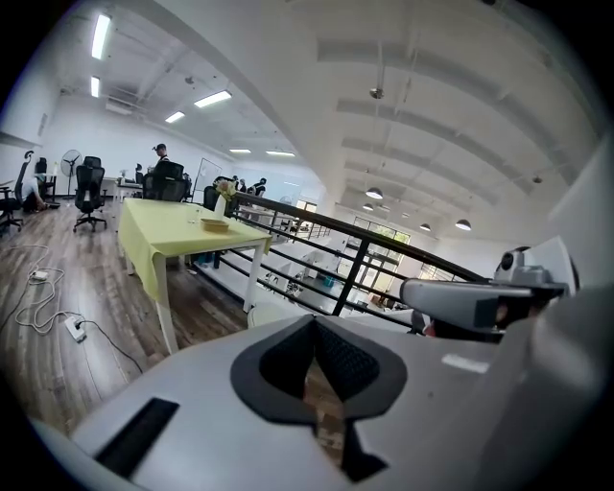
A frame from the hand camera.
foreground pick, the point at (383, 121) vs the point at (437, 196): the point at (383, 121)
range to the point at (373, 148): 3.56 meters
the point at (285, 133) distance from the point at (437, 196): 5.45 meters
distance camera to the point at (412, 132): 2.35 meters
nearer of the point at (310, 159) and the point at (285, 133): the point at (285, 133)
the point at (425, 148) distance from lens: 2.58 meters
